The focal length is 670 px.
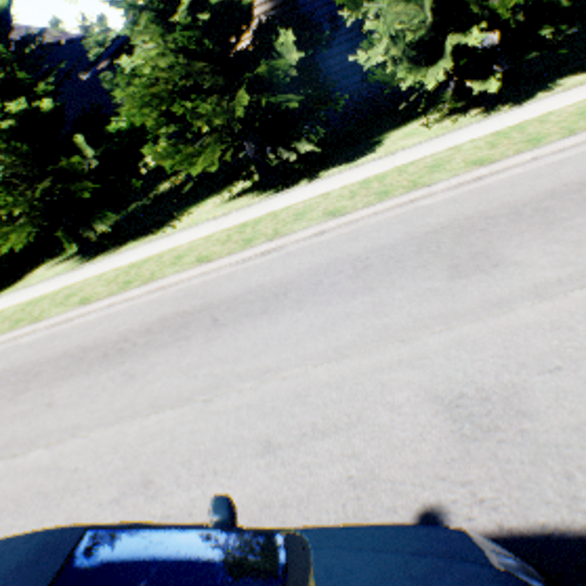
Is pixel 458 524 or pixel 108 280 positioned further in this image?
pixel 108 280

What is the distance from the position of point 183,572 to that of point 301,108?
13.3 meters

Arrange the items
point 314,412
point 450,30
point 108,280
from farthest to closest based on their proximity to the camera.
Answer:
point 108,280
point 450,30
point 314,412

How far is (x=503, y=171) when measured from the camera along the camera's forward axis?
10.3 m

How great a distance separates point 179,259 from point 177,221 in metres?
4.23

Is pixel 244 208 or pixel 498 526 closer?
pixel 498 526

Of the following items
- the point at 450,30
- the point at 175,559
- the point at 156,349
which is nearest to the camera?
the point at 175,559

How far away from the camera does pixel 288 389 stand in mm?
7216

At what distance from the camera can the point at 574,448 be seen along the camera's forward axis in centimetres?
475

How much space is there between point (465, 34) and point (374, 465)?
31.9 feet

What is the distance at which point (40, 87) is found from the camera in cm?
1584

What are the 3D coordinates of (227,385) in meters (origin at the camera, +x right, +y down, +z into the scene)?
(-0.70, 0.95, 7.92)

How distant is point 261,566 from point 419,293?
4.85 metres

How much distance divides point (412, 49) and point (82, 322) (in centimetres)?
837

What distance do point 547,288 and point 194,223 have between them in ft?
36.0

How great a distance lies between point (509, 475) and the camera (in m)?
4.83

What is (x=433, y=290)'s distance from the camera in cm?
770

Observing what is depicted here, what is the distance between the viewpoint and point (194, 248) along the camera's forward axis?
13.7 m

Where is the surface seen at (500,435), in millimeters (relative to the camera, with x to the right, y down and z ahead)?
(1551, 1008, 5200)

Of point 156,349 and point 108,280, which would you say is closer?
point 156,349

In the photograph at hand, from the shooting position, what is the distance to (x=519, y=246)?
25.3 ft

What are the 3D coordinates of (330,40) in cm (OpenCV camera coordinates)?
(106, -708, 1786)

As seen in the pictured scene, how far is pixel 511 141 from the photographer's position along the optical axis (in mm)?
11001
